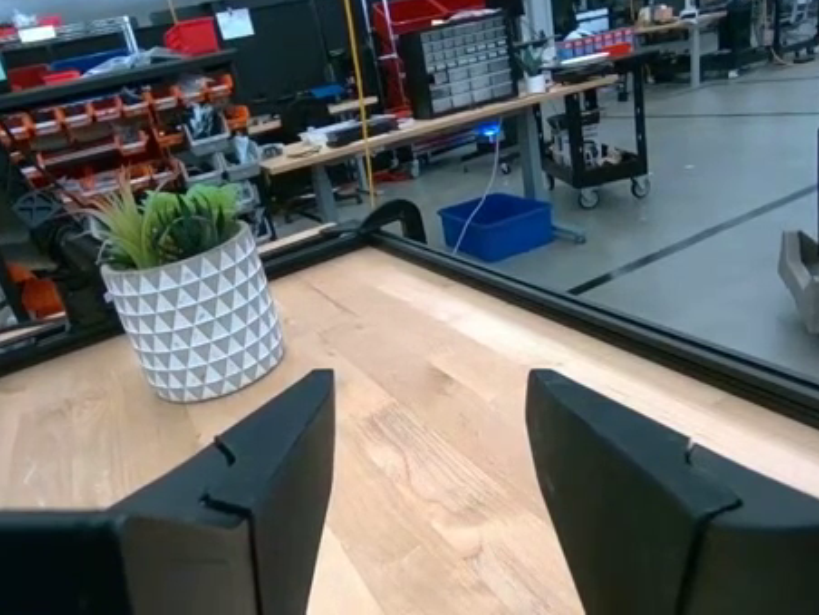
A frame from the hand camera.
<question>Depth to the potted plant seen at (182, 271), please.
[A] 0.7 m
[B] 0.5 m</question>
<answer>B</answer>
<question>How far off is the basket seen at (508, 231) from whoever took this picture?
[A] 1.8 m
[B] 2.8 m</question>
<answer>B</answer>
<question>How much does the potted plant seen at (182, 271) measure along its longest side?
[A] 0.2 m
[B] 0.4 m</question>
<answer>A</answer>
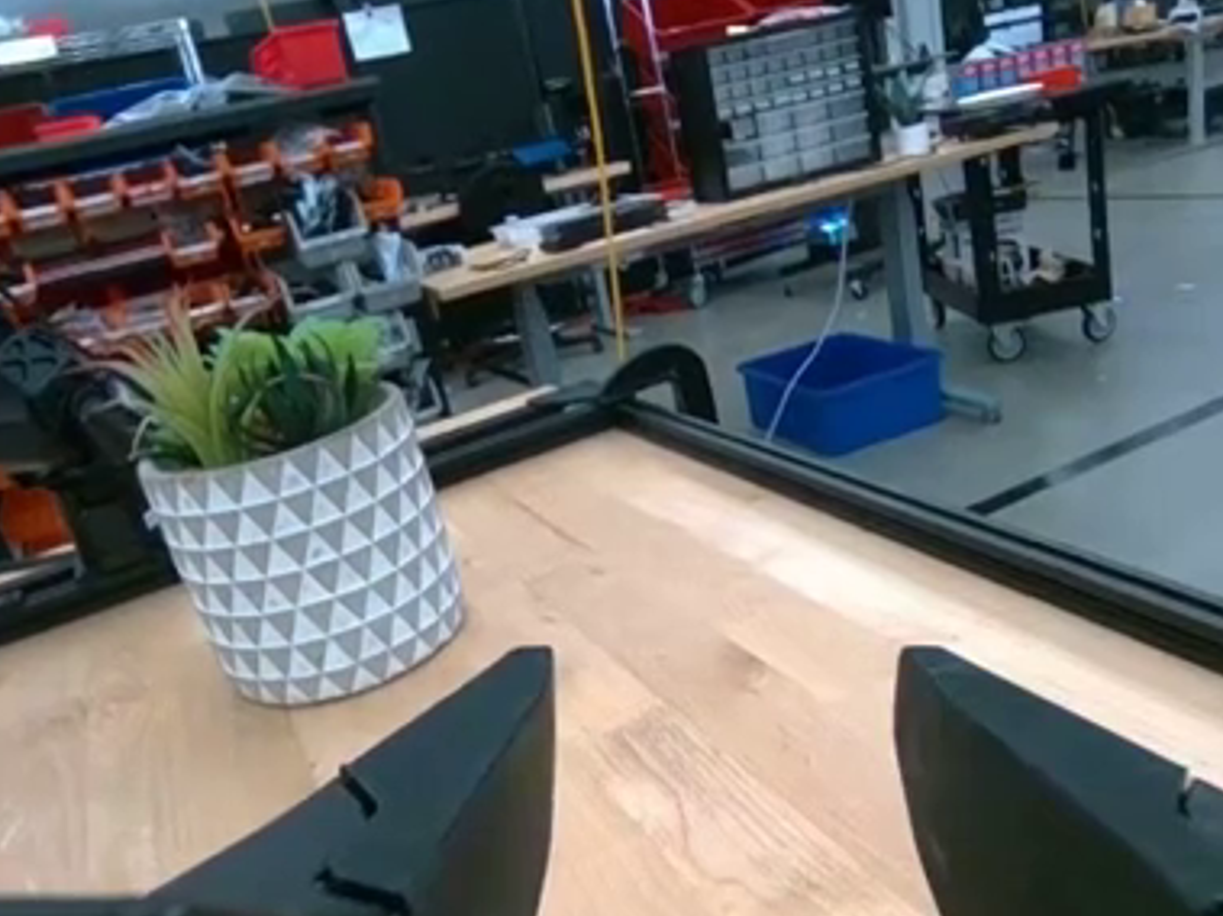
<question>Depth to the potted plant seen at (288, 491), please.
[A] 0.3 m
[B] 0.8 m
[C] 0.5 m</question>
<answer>C</answer>
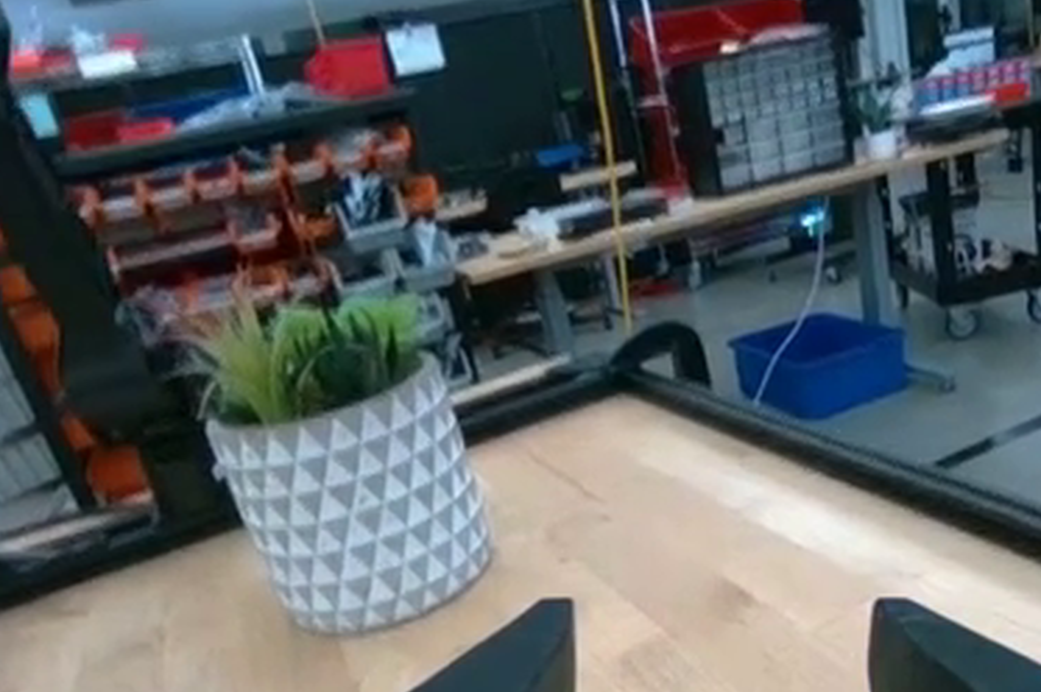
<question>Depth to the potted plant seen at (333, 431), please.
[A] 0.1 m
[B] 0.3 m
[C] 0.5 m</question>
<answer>C</answer>
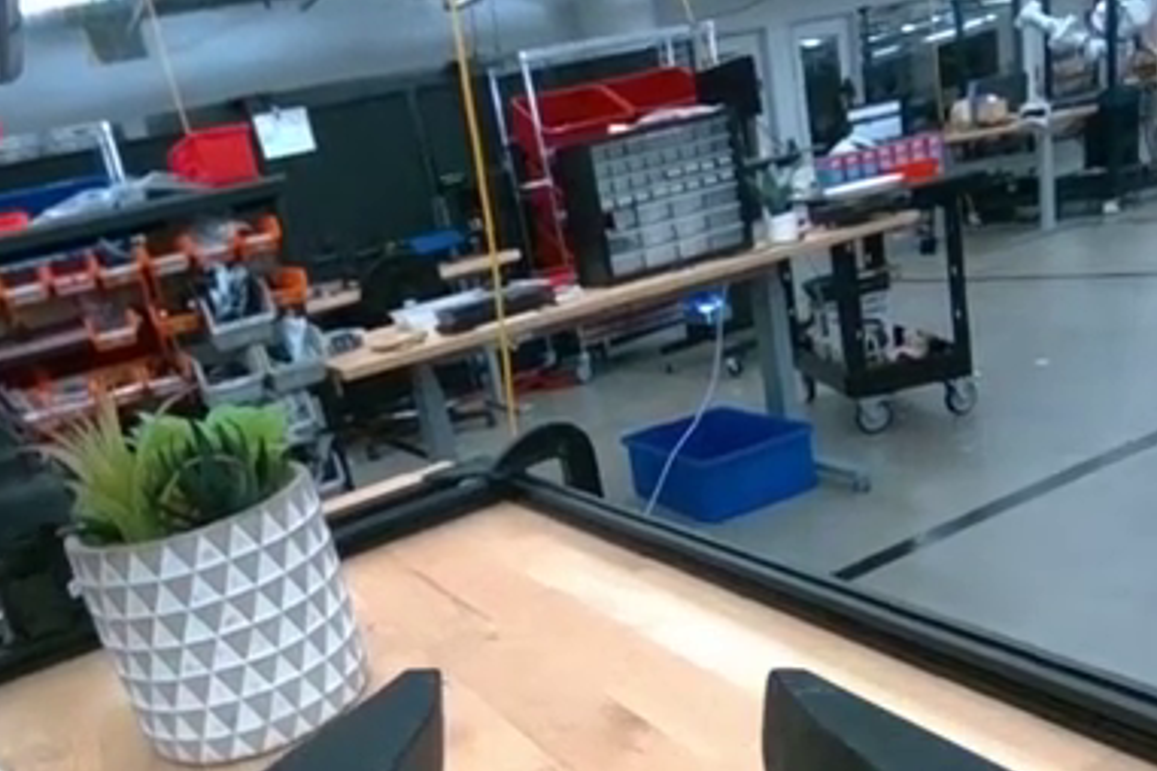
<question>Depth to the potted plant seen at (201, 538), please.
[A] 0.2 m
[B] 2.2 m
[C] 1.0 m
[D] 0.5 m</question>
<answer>D</answer>
